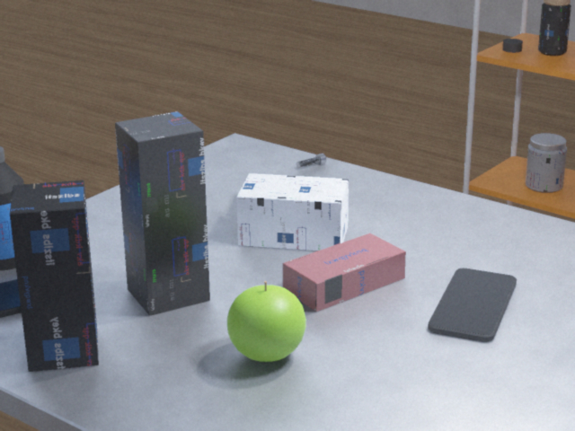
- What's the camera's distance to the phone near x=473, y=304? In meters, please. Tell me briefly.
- 1.25 m.
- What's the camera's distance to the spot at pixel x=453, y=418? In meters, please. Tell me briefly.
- 1.07 m.
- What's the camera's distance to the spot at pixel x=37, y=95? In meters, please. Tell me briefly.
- 4.26 m.
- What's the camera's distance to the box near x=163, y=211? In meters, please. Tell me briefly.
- 1.21 m.
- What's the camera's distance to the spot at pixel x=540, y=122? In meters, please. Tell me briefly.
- 3.95 m.
